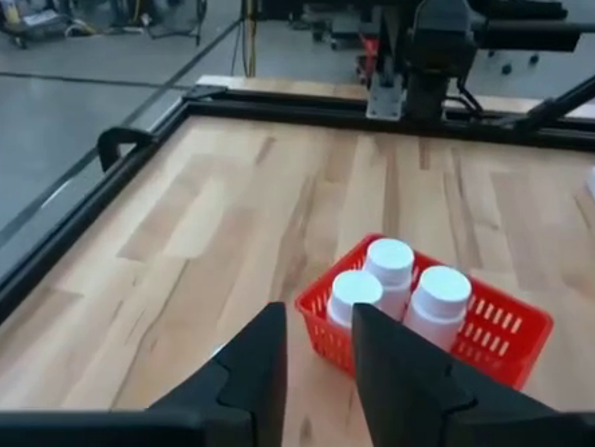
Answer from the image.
Should the robot move its gripper left or right to get away from the red basket at x=505, y=330?
Left
Does the white bottle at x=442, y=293 have to shift right to be in line with the gripper, which stays put? Write 1 for yes and 0 for no.
0
Moving 400 mm along the pointing direction, do the gripper's fingertips undershoot the red basket at x=505, y=330? Write 1 for yes and 0 for no.
0
